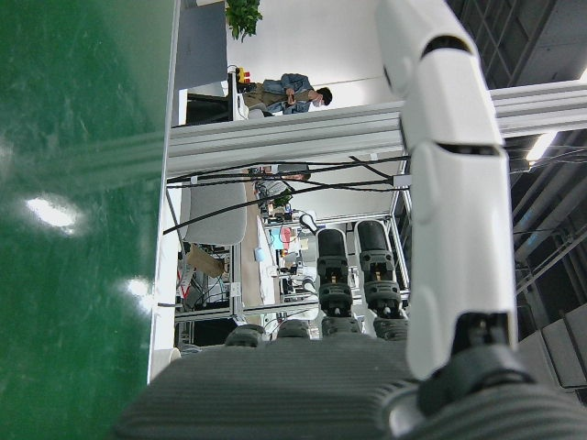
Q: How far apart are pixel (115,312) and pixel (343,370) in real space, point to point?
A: 7.3 in.
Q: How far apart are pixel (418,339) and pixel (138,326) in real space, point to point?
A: 9.1 in.
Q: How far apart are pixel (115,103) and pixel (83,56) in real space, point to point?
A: 1.6 in.
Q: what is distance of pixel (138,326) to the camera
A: 10.5 in.
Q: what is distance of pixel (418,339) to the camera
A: 2.9 in.
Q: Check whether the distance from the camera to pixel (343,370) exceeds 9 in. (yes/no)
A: No.
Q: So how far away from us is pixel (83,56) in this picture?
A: 9.1 in.
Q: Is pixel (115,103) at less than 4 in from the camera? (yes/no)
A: No.
